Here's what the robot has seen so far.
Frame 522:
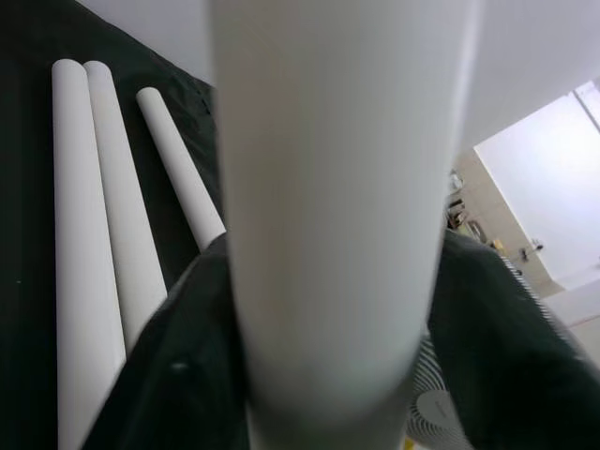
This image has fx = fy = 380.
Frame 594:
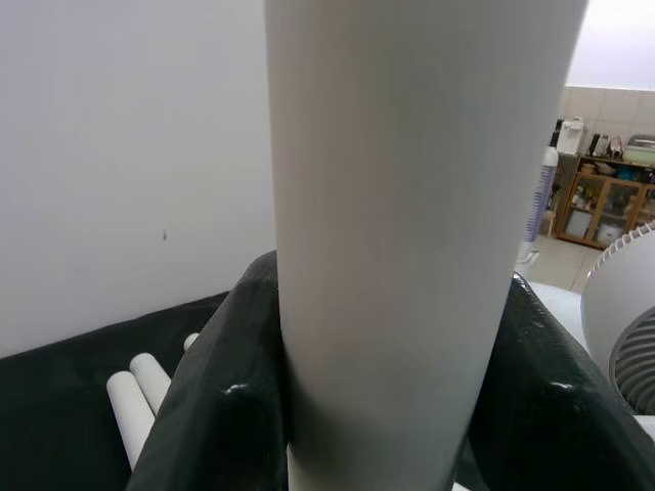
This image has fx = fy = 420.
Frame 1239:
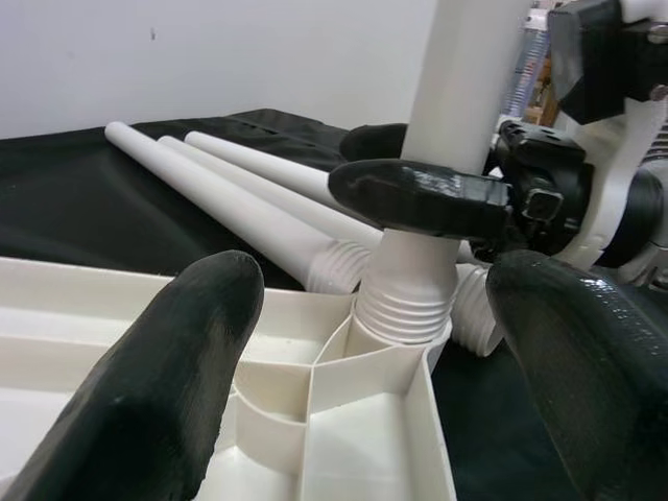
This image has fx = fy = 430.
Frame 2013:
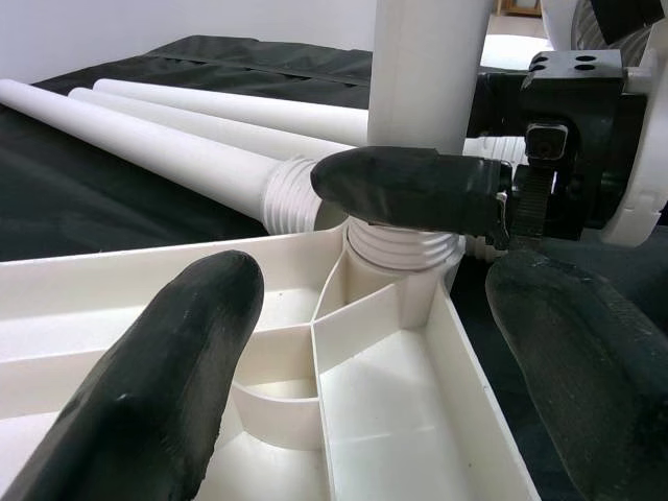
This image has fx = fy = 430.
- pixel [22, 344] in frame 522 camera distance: 19 centimetres
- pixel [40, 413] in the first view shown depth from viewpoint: 18 centimetres
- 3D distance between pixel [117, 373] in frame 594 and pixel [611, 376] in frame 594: 58 centimetres
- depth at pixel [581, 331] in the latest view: 7 centimetres
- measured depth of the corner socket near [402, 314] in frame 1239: 20 centimetres
